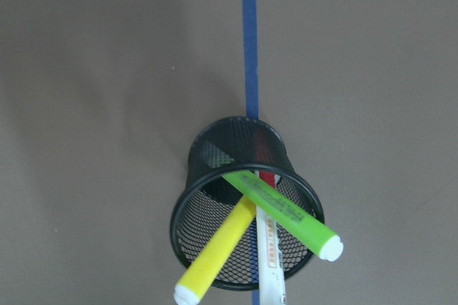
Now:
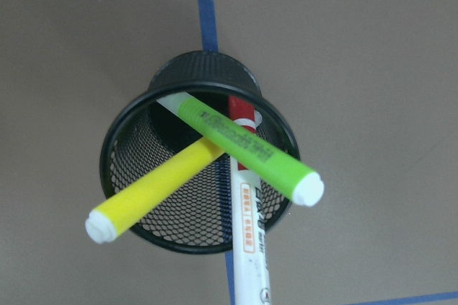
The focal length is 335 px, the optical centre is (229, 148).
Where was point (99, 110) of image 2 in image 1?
[155, 157]
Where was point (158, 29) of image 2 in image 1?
[210, 95]
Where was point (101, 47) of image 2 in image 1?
[162, 108]
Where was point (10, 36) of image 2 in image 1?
[89, 98]
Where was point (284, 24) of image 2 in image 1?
[313, 93]
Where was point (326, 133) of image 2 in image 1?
[344, 180]
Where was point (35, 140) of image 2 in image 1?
[99, 181]
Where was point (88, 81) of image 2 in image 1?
[149, 134]
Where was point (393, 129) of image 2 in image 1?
[401, 177]
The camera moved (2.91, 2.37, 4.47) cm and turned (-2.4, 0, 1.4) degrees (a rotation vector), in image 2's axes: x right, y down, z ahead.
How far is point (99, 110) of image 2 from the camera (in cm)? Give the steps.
Match in image 1: (155, 157)
Lens distortion: small
Without the rotation = (155, 157) rotated by (2.4, 0, -1.4) degrees = (155, 145)
Shift in x = 155 - 99 = 56 px
Pixels from centre = 155 - 229 = -74 px
Depth = (focal length * move right - pixels from centre * move ahead) / shift = (335 * 2.91 - (-74) * 4.47) / 56 = (974.85 - (-330.78)) / 56 = 1305.63 / 56 = 23.3 cm
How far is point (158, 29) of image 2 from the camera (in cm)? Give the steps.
Match in image 1: (210, 95)
Lens distortion: small
Without the rotation = (210, 95) rotated by (2.4, 0, -1.4) degrees = (208, 81)
Shift in y = 81 - 29 = 52 px
Pixels from centre = 81 - 148 = -67 px
Depth = (focal length * move down - pixels from centre * move ahead) / shift = (335 * 2.37 - (-67) * 4.47) / 52 = (793.95 - (-299.49)) / 52 = 1093.44 / 52 = 21.0 cm
